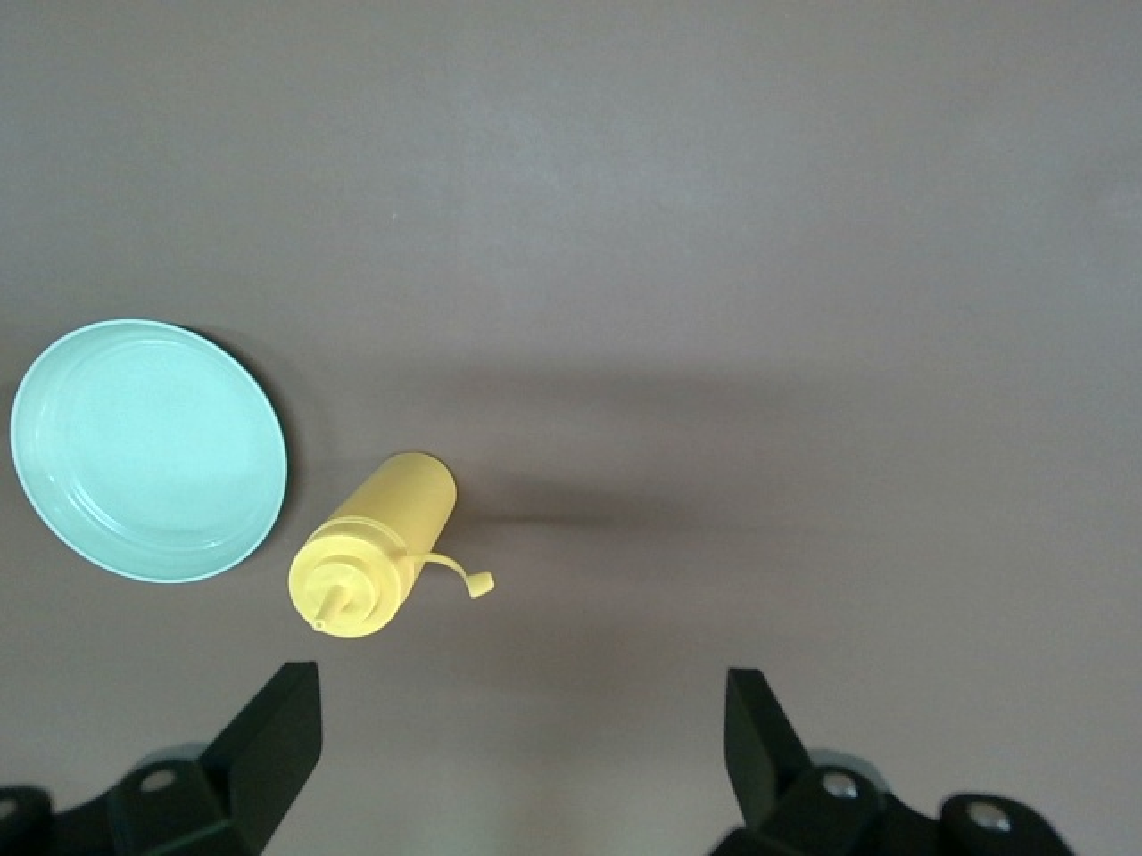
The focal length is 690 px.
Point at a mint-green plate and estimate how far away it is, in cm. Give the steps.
Pixel: (148, 444)
Edges: (48, 349), (251, 552)
Size in the image = √((251 - 48)² + (552 - 349)²) = 287 px
Actual size ≈ 19.9 cm
Distance from the camera = focal length × actual size / size in the image = 690 × 19.9 / 287 = 47.8 cm
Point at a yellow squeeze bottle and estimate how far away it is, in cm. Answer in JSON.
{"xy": [354, 571], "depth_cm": 35.8}
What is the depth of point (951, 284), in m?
0.490
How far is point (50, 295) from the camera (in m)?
0.495
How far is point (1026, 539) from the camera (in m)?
0.537
